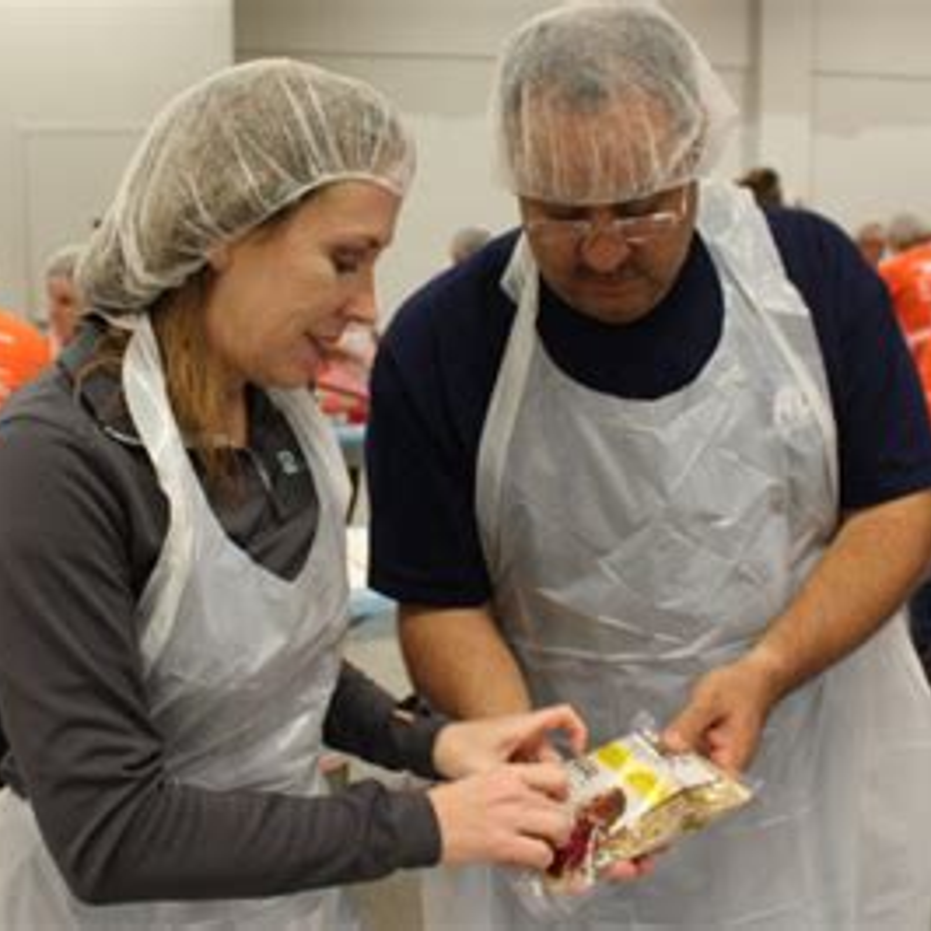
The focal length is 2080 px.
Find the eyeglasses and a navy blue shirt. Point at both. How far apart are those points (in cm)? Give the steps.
Eyeglasses: at (610, 225), depth ≈ 181.0 cm
Navy blue shirt: at (621, 365), depth ≈ 192.3 cm
Offset in the image plane ≈ 11.8 cm
Depth offset = 192.3 − 181.0 = 11.3 cm
Distance = √(offset in the image plane² + depth offset²) = √(11.8² + 11.3²) = 16.3 cm
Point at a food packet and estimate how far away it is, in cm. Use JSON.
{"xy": [628, 813], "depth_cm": 169.3}
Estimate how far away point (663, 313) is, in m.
1.927
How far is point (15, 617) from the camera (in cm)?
151.4
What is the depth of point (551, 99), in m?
1.810
